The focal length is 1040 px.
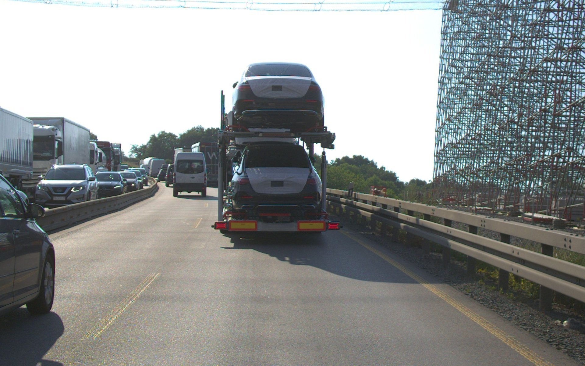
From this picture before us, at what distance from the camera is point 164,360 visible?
8.30 metres

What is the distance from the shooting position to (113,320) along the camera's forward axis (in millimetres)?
10472

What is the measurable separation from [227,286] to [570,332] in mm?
5039

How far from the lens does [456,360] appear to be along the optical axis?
8.43m

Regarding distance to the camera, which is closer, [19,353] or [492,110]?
[19,353]

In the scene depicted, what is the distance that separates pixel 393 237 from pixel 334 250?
167 inches

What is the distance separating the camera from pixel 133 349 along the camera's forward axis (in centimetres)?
885

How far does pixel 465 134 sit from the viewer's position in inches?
2835

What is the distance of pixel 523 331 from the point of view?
1004 centimetres

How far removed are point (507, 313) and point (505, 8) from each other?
4500cm

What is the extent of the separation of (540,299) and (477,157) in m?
51.7

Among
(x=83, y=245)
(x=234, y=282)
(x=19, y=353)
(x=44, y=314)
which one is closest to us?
(x=19, y=353)

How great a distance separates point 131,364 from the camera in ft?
26.7

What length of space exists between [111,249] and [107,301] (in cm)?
800

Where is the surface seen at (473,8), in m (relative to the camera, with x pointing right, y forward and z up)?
(12.25, 69.96, 11.37)

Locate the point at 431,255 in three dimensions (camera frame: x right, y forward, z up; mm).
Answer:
(2567, 18978, -1371)

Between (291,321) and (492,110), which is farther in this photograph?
(492,110)

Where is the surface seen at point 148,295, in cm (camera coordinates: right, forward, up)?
(-171, 1259, -138)

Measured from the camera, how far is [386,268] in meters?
16.3

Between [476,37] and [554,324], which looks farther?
[476,37]

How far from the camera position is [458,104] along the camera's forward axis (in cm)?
7725

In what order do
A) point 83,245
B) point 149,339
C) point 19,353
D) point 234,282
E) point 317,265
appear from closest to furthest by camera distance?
point 19,353 < point 149,339 < point 234,282 < point 317,265 < point 83,245

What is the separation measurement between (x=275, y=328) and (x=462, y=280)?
206 inches
